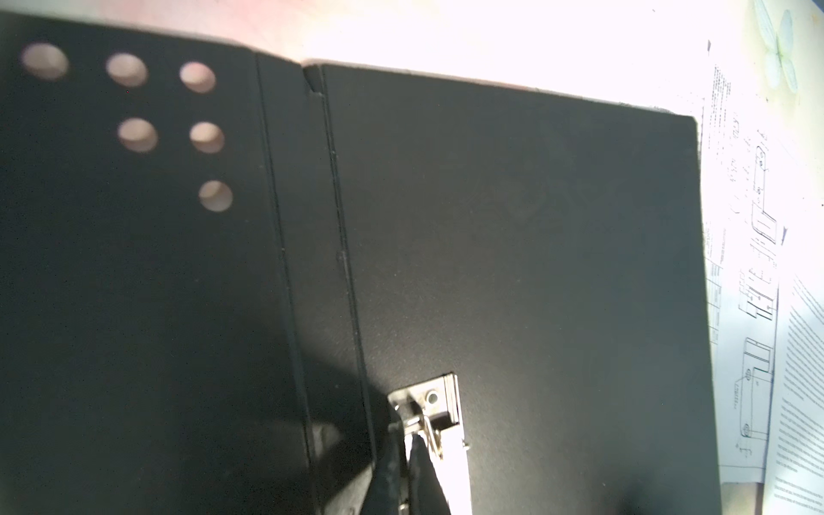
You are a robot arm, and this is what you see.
i need the depth for the clip at pixel (441, 397)
A: 232mm
B: 497mm
C: 108mm
D: 50mm
C
Quick one: lateral offset from the jaws to the clip at pixel (441, 397)?
Right by 16mm
Find the gripper-frame vertical offset from the pointing axis to the clip at pixel (441, 397).
Up by 2mm
